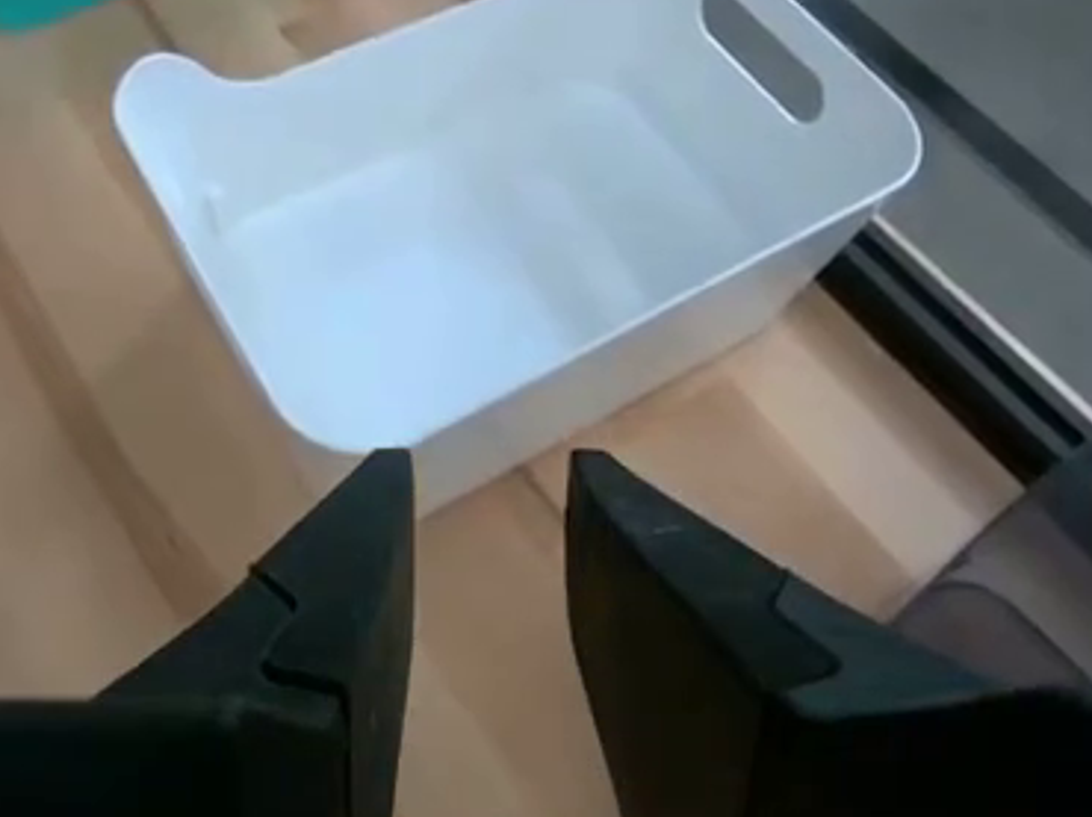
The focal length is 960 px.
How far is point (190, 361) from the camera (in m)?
0.307
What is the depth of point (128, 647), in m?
0.263
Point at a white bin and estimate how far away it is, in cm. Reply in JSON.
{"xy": [512, 204], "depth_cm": 33.9}
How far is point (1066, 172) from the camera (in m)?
1.477
